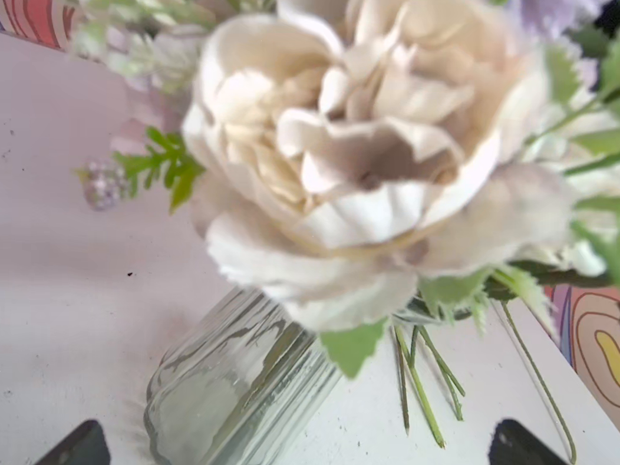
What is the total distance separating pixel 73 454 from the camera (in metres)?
0.08

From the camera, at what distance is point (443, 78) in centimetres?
6.1

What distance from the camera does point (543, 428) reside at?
0.51m

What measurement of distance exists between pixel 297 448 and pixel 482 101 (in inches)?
12.30

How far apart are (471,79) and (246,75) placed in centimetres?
3.5

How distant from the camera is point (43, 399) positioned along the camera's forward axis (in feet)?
0.80

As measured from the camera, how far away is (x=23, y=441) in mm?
225

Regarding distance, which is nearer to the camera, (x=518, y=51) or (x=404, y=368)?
(x=518, y=51)

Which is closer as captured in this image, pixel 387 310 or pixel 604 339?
pixel 387 310

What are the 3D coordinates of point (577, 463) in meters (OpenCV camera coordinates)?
(0.326, 0.264, 0.503)

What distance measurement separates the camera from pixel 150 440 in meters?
0.26

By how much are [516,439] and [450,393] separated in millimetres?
406

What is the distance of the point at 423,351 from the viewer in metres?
0.48

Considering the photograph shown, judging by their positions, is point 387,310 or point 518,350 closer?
point 387,310

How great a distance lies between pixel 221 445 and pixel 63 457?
0.17 metres

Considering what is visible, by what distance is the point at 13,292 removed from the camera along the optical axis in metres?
0.27

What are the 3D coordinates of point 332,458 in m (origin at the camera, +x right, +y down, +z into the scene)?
(0.018, 0.171, 0.327)
